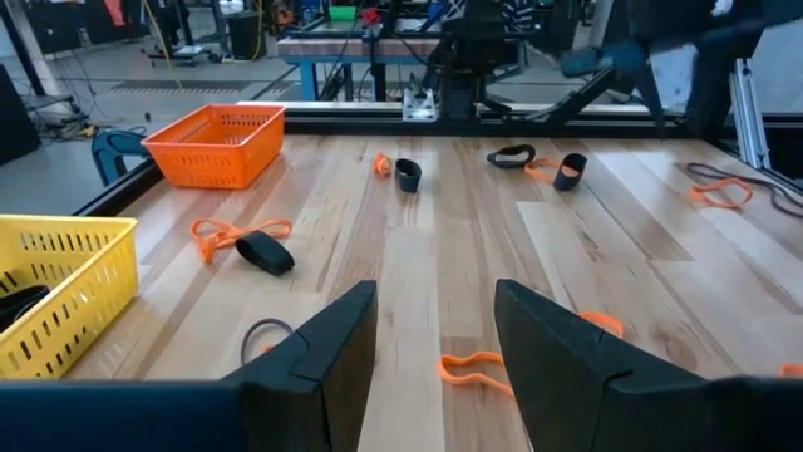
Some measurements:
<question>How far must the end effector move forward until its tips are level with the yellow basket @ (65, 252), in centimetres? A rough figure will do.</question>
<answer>18 cm.</answer>
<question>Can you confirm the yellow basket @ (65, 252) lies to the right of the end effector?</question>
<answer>No.</answer>
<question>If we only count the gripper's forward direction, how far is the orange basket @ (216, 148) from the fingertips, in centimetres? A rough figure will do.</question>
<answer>33 cm.</answer>
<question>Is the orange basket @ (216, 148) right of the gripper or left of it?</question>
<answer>Left.</answer>
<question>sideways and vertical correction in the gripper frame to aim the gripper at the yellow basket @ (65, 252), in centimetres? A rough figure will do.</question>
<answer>26 cm left, then 6 cm down.</answer>
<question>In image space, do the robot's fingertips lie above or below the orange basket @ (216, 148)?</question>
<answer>Below.</answer>
